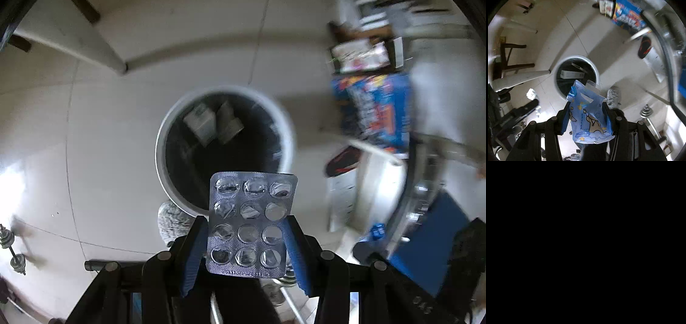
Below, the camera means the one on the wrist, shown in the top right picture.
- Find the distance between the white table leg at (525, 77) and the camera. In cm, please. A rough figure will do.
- 38 centimetres
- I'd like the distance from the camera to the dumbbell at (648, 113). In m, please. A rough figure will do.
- 0.48 metres
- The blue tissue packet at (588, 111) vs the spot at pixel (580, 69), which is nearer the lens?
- the blue tissue packet at (588, 111)
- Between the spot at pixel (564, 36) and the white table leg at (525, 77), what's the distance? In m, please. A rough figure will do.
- 0.48 metres
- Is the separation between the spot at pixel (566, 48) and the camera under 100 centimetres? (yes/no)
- yes
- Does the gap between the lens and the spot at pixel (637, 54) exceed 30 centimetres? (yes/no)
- yes
